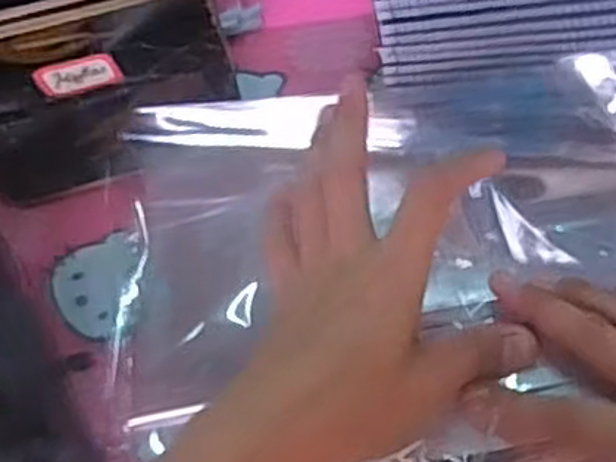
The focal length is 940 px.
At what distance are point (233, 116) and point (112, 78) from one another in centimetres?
9.4

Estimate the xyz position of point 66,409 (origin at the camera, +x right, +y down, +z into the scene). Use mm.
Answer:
(-147, 110, 641)

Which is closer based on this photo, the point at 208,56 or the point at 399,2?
the point at 399,2

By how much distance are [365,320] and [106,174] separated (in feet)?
1.357

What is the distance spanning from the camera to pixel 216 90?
77.5 cm

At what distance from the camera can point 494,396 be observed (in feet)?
1.307

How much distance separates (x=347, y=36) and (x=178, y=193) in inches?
8.46

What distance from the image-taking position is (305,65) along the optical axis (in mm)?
791

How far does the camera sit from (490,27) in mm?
619

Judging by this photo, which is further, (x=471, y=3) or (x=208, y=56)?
(x=208, y=56)

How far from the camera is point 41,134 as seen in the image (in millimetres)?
748

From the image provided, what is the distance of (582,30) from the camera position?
2.029ft

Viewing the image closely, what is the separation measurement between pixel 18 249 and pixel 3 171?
66 mm

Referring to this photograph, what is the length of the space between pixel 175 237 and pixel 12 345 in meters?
0.133

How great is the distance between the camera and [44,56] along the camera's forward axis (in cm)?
69.1

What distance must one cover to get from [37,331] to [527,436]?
368mm

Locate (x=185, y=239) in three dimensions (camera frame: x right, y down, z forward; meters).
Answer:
(-0.085, 0.004, 0.710)

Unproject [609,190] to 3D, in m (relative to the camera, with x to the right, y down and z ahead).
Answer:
(0.226, -0.030, 0.677)

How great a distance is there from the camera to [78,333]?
2.300ft

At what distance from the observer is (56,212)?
746mm
